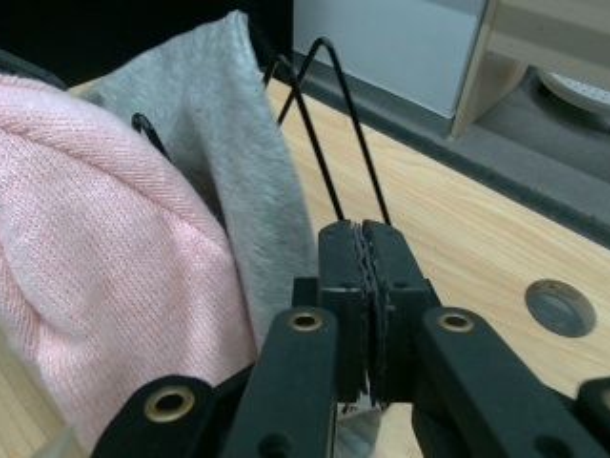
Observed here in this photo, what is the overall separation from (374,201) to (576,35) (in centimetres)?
104.9

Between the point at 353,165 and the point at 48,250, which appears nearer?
the point at 48,250

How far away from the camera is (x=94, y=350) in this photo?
0.374 ft

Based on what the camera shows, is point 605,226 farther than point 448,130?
No

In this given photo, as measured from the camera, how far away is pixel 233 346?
0.436ft

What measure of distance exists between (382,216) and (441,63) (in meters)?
1.151

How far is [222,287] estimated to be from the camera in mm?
137

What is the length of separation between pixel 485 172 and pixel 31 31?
4.596 ft

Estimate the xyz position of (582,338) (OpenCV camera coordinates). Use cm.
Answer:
(19.1, 7.6, 27.7)

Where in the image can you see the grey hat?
[222, 123]

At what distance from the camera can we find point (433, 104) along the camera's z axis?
1418mm

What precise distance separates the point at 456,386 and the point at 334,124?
0.420 m

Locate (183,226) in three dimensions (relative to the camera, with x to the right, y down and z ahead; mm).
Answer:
(-38, -1, 132)

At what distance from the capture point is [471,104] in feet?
4.575

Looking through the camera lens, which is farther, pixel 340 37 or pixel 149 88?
pixel 340 37

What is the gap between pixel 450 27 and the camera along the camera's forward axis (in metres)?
1.234

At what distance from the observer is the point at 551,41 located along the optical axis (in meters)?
1.091

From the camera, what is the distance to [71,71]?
1.307 metres
